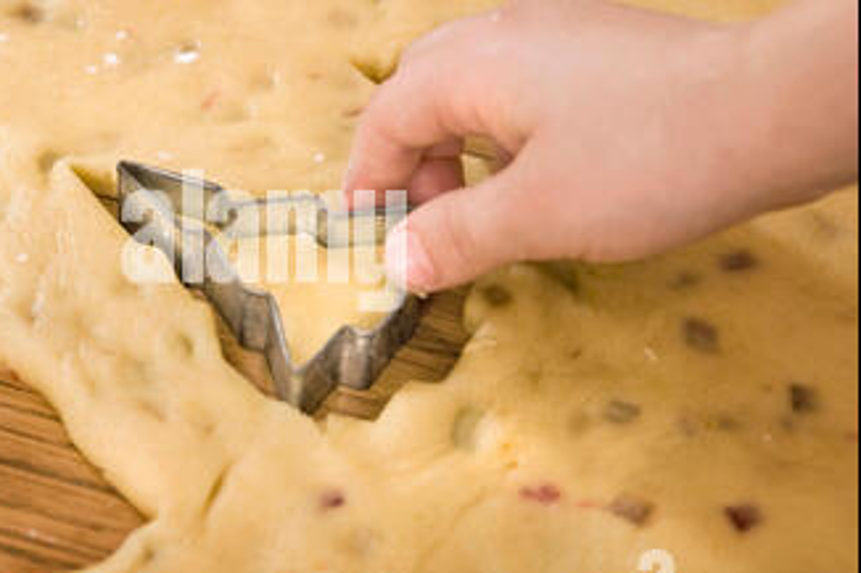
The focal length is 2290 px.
Question: I'm curious how long the metal cookie cutter near <254, 304> is. (in inches) Number only.
Answer: 2.7

Question: Find the distance between the metal cookie cutter near <254, 304> and the camera. (in inches) Number only.
Answer: 18.1

